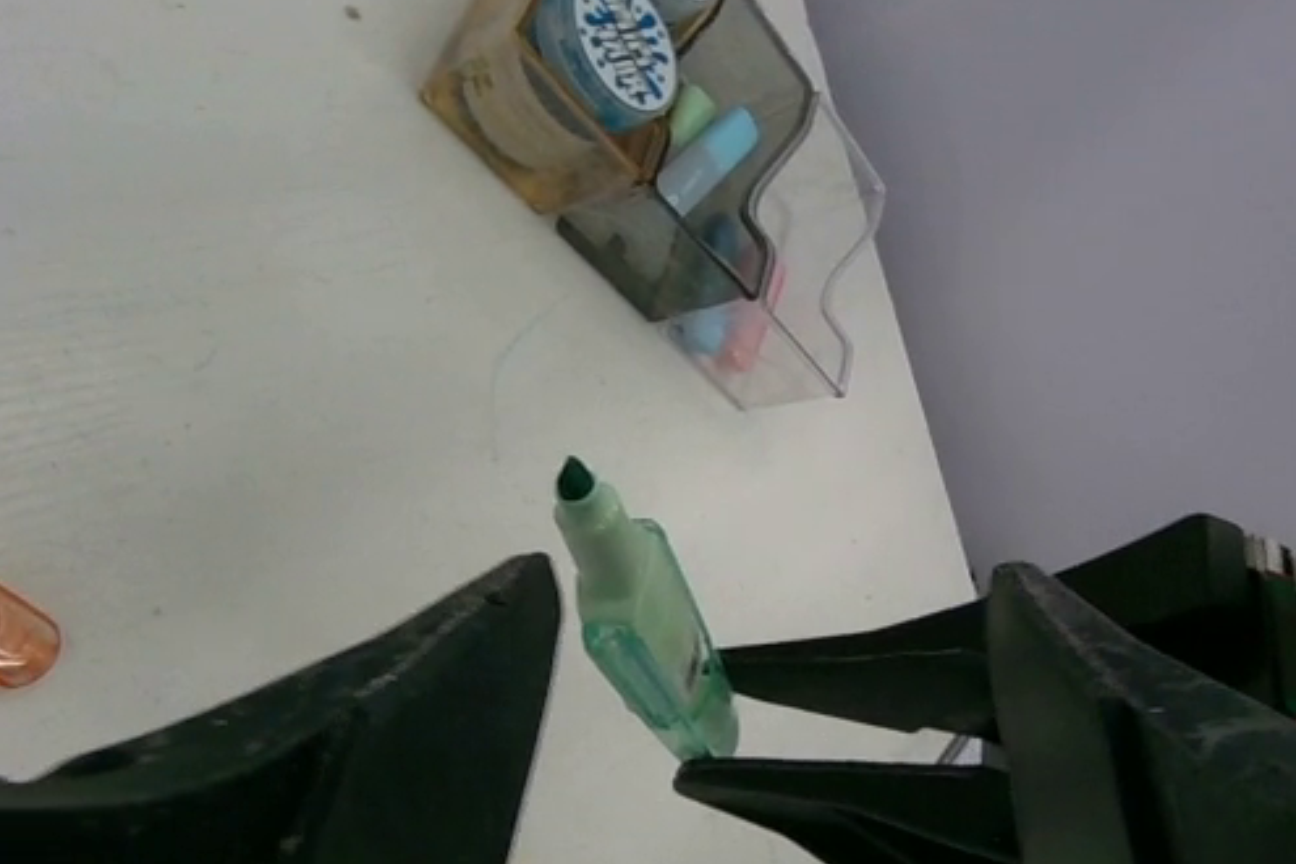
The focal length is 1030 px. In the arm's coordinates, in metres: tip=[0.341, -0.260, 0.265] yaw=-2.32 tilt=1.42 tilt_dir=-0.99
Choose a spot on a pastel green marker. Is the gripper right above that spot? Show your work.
Pastel green marker: at (648, 640)
Where the gripper would land: (25, 717)
Error right in the image ≈ 0.017 m
Error up in the image ≈ -0.001 m
Image right, in the arm's axes = (cos(yaw), sin(yaw)) = (cos(-2.32), sin(-2.32)) = (-0.681, -0.732)
Image up, in the arm's axes = (-sin(yaw), cos(yaw)) = (0.732, -0.681)
Move = error right · image right + error up · image up = 0.017 · (-0.681, -0.732) + (-0.001) · (0.732, -0.681) = (-0.012, -0.012) m
Goal = tip + move = (0.341, -0.260) + (-0.012, -0.012) = (0.329, -0.272) m
Length of the move = √((-0.012)² + (-0.012)²) = 0.017 m
Lined up (within 0.02 m)? 0.017 < 0.02, so yes
